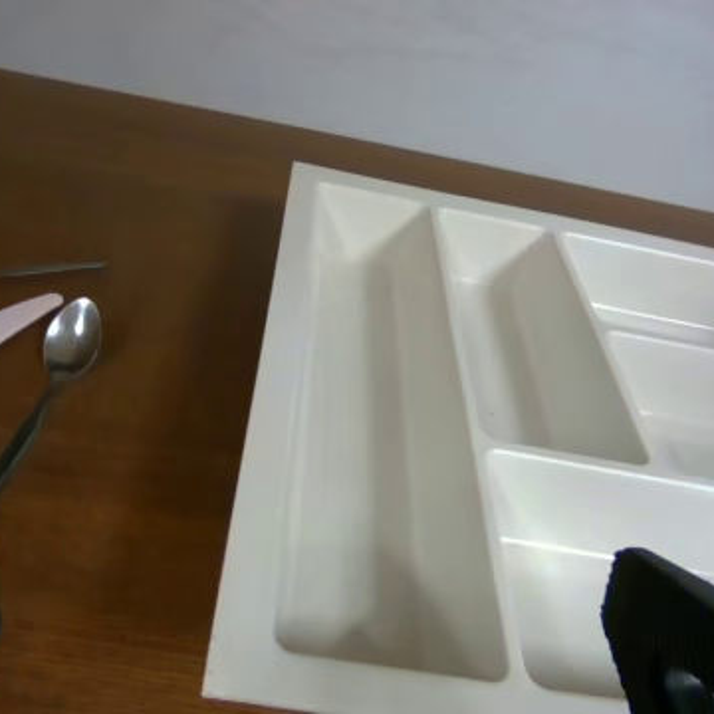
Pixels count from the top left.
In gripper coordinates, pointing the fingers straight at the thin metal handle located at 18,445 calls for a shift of 12.3cm left and 8.2cm down.
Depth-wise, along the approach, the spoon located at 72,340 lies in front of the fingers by 20.9cm.
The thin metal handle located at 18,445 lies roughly 21.8cm from the fingertips.
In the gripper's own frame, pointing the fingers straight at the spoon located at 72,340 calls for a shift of 11.1cm left and 5.5cm down.
